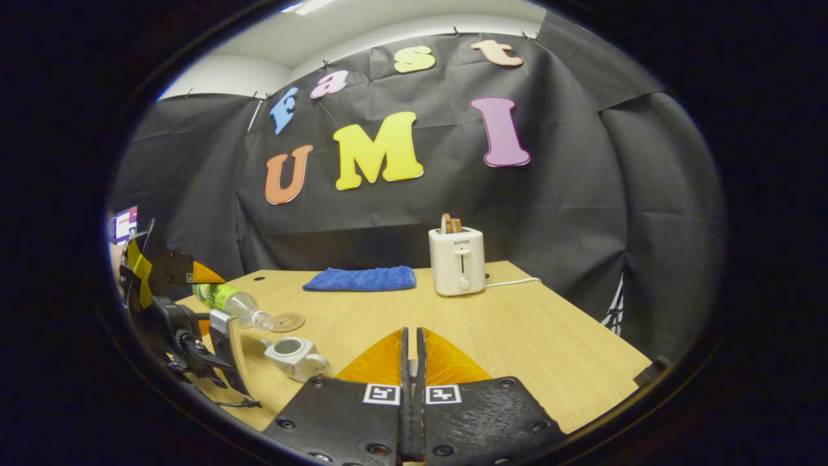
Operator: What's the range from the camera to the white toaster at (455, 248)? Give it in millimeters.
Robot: 454 millimeters, roughly.
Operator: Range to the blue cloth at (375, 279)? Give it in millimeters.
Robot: The blue cloth at (375, 279) sits about 608 millimeters away.
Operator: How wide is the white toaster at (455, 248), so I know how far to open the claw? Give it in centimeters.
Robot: 12.6 centimeters, roughly.
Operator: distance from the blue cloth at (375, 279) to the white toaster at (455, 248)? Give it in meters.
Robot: They're about 0.287 meters apart.
